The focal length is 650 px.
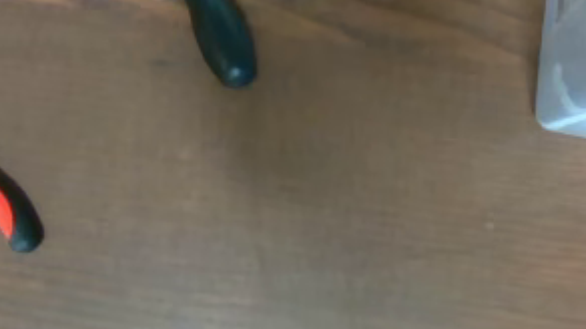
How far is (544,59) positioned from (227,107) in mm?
153

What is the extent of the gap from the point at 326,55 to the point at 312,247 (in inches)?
3.69

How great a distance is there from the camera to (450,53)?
32.7 centimetres

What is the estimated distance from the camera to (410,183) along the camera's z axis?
12.46 inches

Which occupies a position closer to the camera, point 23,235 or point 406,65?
point 23,235

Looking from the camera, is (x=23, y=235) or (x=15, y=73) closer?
(x=23, y=235)

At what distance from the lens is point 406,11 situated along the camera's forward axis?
1.082 feet

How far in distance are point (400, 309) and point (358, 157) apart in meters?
0.08

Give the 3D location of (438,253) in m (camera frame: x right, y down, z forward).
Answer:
(0.071, 0.043, 0.311)

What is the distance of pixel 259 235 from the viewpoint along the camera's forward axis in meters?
0.31

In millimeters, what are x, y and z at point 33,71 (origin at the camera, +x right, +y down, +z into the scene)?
(-118, -42, 324)

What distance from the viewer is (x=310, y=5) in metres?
0.33

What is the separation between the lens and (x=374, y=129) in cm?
32.0

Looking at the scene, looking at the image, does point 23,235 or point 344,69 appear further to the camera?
point 344,69

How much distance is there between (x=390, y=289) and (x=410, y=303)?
0.01 m

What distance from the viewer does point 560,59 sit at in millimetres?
279

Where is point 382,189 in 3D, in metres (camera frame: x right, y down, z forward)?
(0.044, 0.012, 0.316)

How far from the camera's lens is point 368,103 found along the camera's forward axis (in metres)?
0.32

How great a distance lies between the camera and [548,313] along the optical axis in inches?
12.07

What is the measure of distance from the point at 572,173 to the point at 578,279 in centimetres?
5.4

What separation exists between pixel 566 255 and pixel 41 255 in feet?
0.82
